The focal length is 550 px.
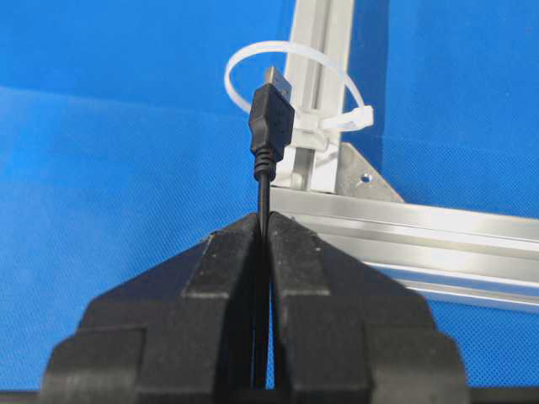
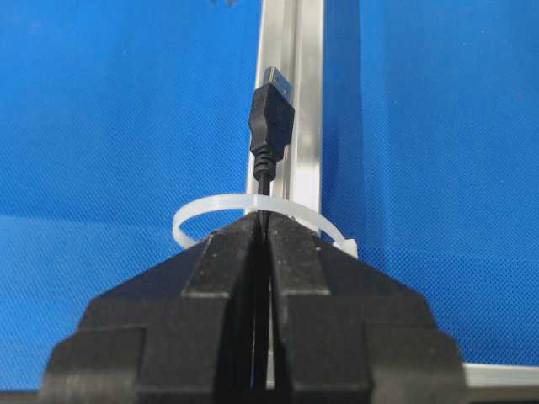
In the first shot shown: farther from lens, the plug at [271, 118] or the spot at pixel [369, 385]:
the plug at [271, 118]
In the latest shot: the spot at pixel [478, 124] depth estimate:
266 millimeters
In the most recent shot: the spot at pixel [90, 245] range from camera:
232 millimeters
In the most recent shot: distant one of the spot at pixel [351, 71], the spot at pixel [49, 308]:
the spot at pixel [351, 71]
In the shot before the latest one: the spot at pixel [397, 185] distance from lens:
259 millimeters
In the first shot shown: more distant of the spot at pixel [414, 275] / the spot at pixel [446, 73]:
the spot at pixel [446, 73]
